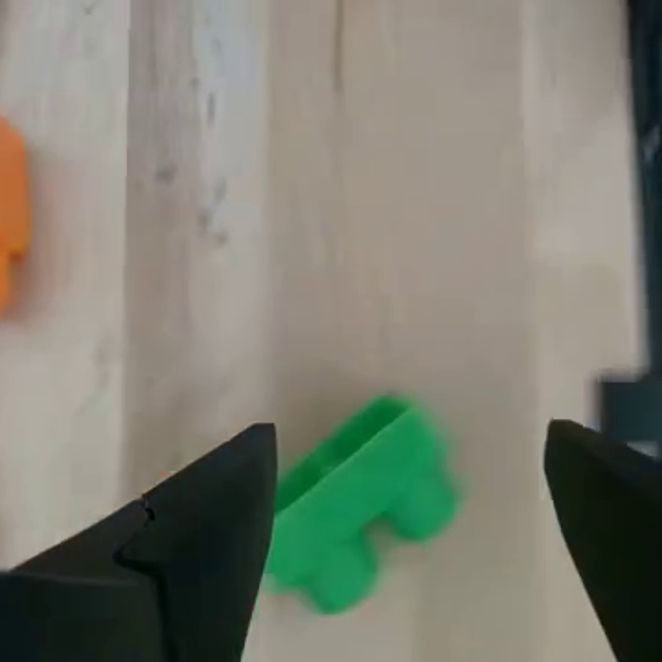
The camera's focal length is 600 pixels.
Q: In this image, is the green brick less than 3 centimetres from the tips of the fingers? Reply YES or NO.
A: NO
